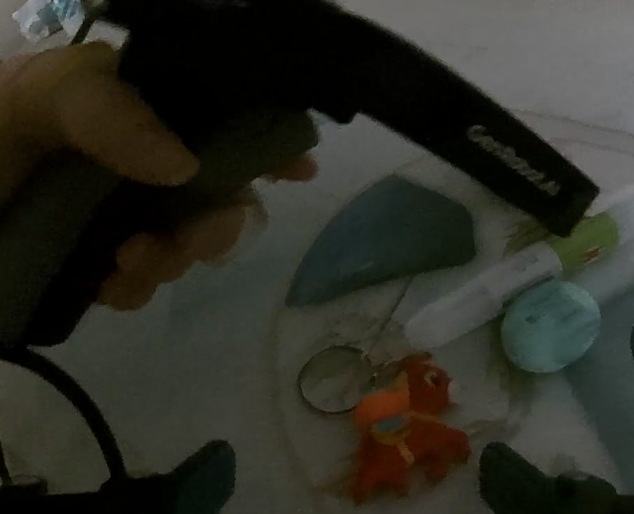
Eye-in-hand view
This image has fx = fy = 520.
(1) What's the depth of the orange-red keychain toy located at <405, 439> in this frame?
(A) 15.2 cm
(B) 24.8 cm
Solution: (A)
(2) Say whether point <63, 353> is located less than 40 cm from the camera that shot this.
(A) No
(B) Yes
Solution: (B)
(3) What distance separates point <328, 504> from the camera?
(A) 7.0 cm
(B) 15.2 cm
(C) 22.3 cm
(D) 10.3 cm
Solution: (B)
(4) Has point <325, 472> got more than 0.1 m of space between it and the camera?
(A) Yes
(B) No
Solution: (A)
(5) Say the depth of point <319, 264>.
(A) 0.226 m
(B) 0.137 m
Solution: (A)
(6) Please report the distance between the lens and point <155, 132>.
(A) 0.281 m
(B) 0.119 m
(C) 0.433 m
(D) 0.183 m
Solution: (B)
